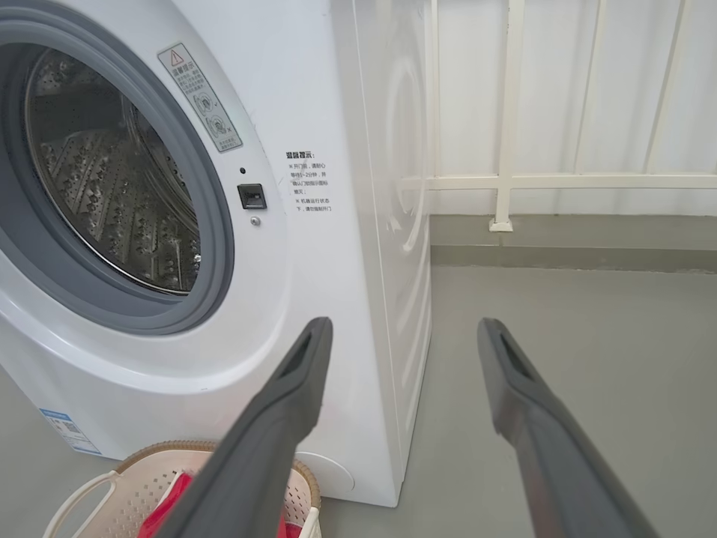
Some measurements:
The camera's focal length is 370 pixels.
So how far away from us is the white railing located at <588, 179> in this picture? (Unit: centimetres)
110.9cm
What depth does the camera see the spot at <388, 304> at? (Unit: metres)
0.409m
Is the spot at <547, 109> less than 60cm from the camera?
no
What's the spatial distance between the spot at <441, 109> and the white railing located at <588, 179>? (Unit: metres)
0.509m
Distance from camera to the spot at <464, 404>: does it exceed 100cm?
no
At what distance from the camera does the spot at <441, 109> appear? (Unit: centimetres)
117.9cm
